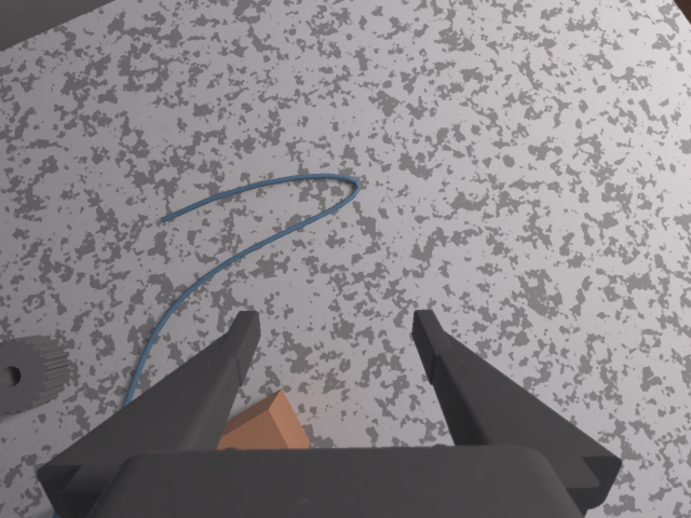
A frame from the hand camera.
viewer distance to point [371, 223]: 273 mm
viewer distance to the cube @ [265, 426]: 209 mm
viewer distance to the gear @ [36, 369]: 236 mm
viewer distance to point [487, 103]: 287 mm
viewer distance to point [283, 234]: 267 mm
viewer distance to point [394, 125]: 283 mm
